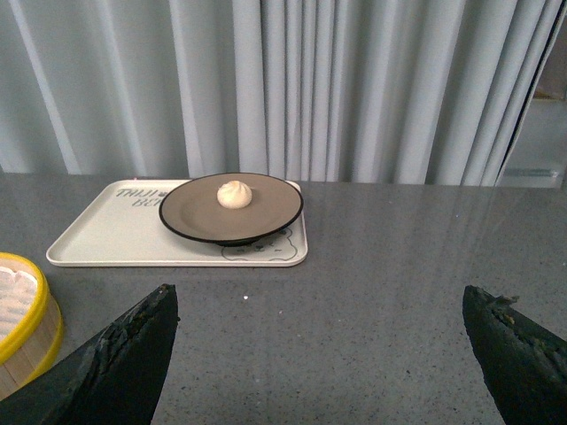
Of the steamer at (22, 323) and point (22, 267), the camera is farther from point (22, 267).
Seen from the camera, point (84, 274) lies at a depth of 0.480m.
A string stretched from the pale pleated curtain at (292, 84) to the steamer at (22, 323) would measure 0.535m.
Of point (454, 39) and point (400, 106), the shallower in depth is point (454, 39).
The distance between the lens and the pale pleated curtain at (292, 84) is 0.645m.
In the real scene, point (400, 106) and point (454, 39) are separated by 0.145m, point to point.
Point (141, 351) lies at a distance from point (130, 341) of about 0.005m.
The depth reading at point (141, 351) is 0.080m.
